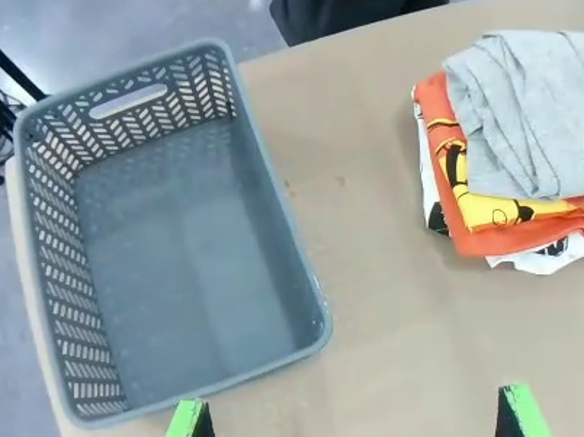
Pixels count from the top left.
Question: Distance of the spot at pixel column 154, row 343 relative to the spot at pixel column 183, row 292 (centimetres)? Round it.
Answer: Looks like 6 centimetres.

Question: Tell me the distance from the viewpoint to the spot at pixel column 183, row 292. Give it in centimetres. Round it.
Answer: It's about 52 centimetres away.

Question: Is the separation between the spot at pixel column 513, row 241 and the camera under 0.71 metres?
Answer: Yes.

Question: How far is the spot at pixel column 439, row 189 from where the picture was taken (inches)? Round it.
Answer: Roughly 20 inches from the viewpoint.

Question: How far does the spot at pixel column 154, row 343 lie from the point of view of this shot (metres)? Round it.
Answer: The spot at pixel column 154, row 343 sits about 0.50 metres away.

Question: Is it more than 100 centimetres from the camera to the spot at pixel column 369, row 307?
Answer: No.

